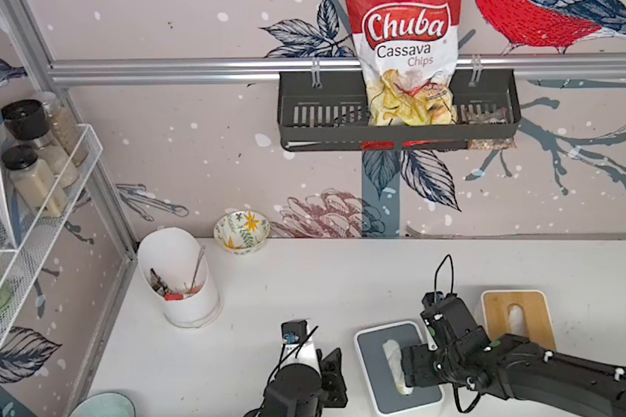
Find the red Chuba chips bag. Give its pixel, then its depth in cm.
(408, 23), 80.7 cm
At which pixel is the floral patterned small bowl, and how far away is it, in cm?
(237, 231), 122.7 cm
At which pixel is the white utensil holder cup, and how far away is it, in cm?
(174, 261), 101.8 cm
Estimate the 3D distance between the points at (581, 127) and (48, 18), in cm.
99.1
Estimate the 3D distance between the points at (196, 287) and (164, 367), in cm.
17.2
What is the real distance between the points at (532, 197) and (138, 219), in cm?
89.0
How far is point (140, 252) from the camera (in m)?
1.00
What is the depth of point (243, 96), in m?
1.02
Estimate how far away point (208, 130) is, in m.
1.07
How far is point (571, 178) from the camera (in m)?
1.18
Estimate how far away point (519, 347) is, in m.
0.69
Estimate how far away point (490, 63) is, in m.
0.93
